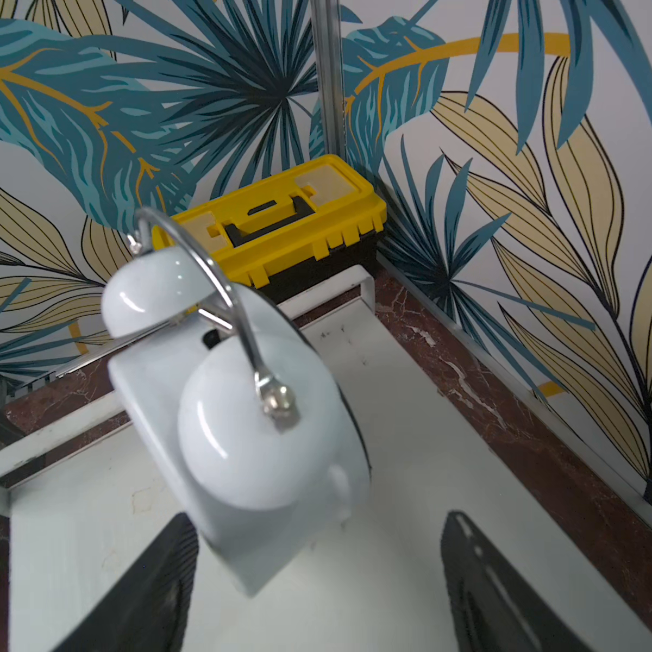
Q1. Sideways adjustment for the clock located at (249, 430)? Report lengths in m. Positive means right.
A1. -0.016

